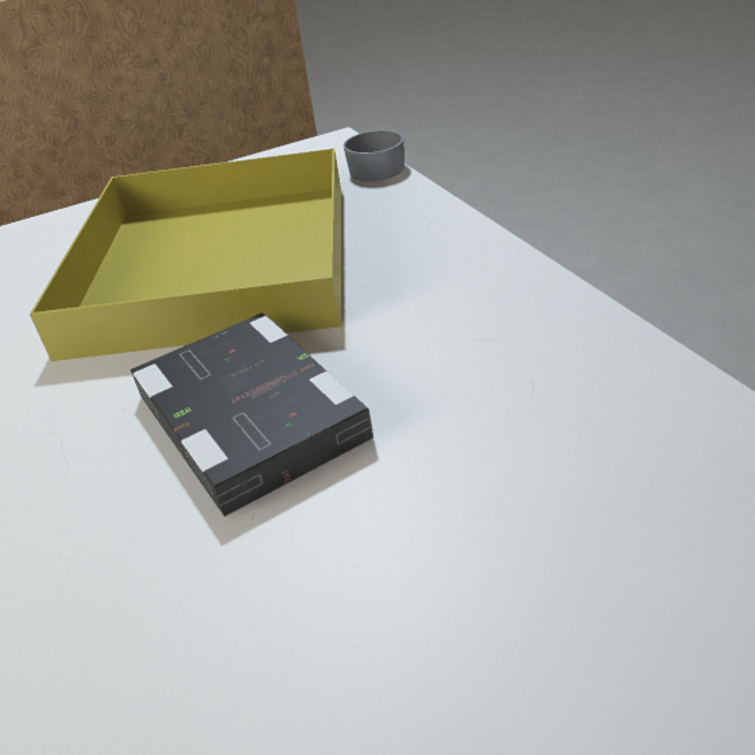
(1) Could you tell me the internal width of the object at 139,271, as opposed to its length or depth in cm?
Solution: 18.1 cm.
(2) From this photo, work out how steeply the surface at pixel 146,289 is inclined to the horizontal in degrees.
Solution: 0°.
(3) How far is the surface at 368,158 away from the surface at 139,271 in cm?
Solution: 20.9 cm.
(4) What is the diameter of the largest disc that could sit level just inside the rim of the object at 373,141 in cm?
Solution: 4.8 cm.
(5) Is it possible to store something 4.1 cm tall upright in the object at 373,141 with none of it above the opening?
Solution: No.
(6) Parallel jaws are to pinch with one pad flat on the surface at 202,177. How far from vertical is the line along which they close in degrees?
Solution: 90°.
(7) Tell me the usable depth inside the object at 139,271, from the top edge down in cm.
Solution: 3.4 cm.
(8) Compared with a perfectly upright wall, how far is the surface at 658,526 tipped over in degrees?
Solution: 90°.
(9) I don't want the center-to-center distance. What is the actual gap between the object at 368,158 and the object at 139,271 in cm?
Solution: 1.8 cm.
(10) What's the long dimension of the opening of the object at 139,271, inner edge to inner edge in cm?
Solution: 20.6 cm.
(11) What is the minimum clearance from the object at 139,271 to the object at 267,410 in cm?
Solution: 0.5 cm.
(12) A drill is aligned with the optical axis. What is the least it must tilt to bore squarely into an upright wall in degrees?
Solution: 37°.
